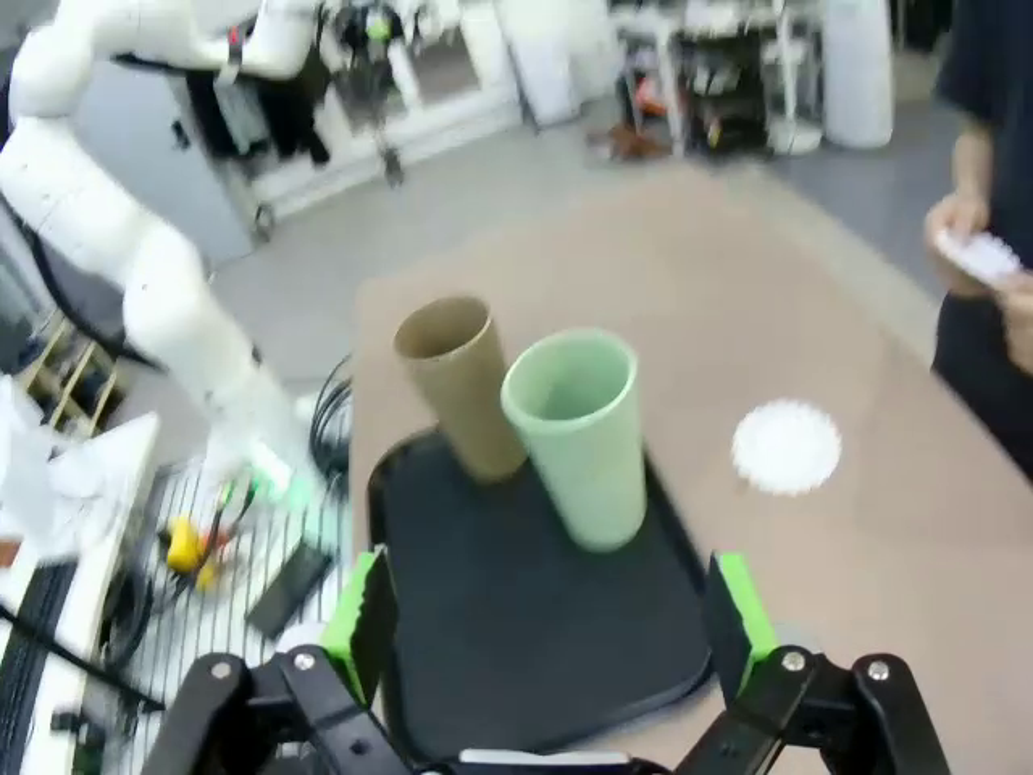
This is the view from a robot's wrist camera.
How wide does the hand have to open to take the mint green cup at (572, 388)? Use cm. Digits only.
=> 7.8
Tell me the distance from the viewpoint to the mint green cup at (572, 388). Use cm. Digits only.
=> 41.9
